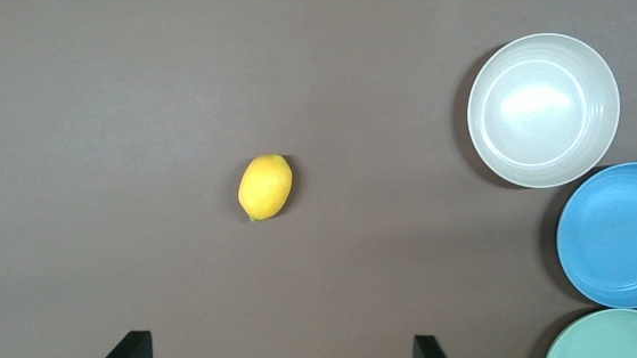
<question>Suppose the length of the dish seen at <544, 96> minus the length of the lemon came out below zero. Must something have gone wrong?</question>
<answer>yes</answer>
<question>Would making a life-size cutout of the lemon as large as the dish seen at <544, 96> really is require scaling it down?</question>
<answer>no</answer>
